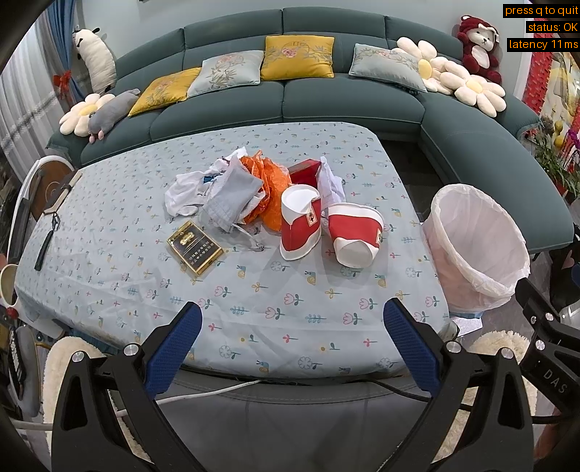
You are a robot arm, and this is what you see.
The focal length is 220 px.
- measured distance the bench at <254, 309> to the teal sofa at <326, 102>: 92.3 cm
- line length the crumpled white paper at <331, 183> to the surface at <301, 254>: 13.5 cm
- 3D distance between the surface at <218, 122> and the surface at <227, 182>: 73.2 cm
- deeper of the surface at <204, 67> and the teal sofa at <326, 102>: the surface at <204, 67>
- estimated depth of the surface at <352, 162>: 44.2 cm
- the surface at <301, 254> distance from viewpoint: 31.1 cm
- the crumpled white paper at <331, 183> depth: 36.2 cm
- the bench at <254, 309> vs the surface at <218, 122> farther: the surface at <218, 122>
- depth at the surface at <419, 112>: 83.1 cm
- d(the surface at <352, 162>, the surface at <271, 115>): 62.8 cm
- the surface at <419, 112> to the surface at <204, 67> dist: 124.1 cm
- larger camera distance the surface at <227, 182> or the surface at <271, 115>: the surface at <271, 115>
